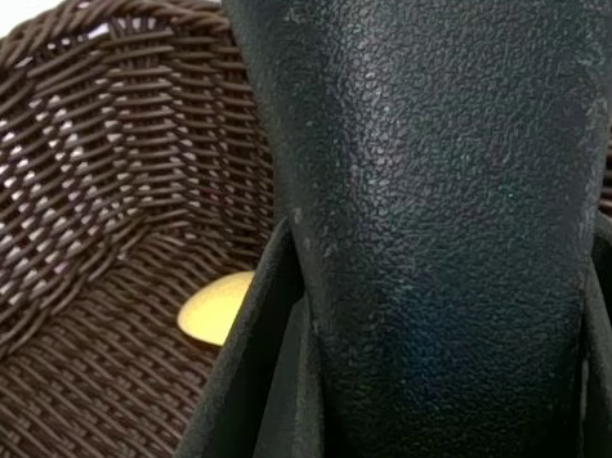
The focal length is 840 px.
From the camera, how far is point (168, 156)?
13.8 in
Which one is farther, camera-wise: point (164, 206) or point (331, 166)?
Point (164, 206)
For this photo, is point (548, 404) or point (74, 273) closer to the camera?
Point (548, 404)
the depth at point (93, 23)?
12.6 in
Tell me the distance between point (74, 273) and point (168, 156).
2.4 in
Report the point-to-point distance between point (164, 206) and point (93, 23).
3.2 in
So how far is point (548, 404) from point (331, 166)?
1.3 in
